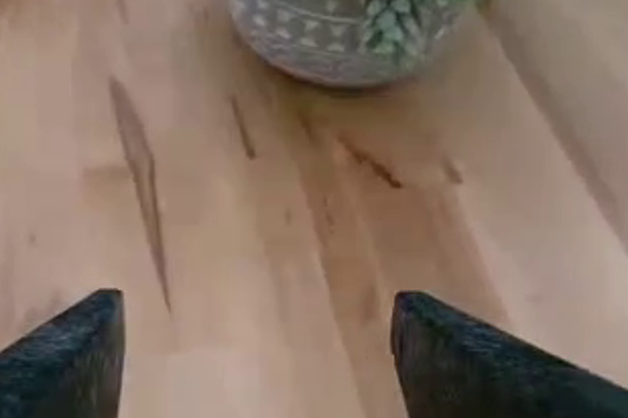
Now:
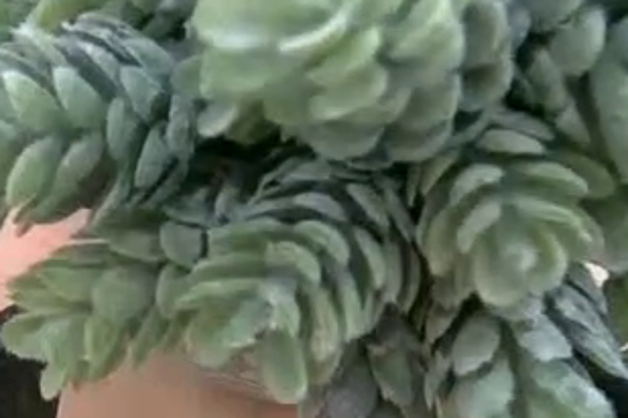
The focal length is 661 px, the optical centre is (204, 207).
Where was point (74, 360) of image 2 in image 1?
moved
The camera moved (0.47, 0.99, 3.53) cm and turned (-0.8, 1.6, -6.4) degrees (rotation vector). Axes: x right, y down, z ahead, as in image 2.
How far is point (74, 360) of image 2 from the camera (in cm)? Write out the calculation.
Match in image 1: it moved, so can't triangulate
Estimated depth ≈ 6.9 cm
